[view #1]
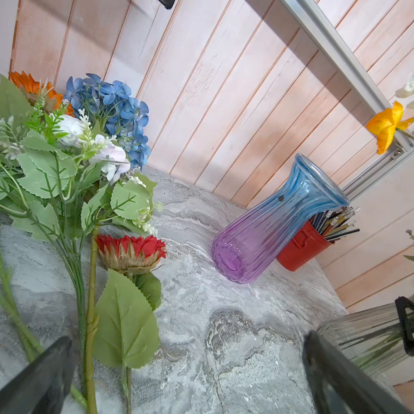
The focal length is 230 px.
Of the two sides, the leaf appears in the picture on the left.
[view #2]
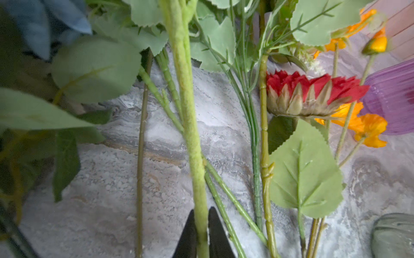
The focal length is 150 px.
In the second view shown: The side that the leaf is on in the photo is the right.
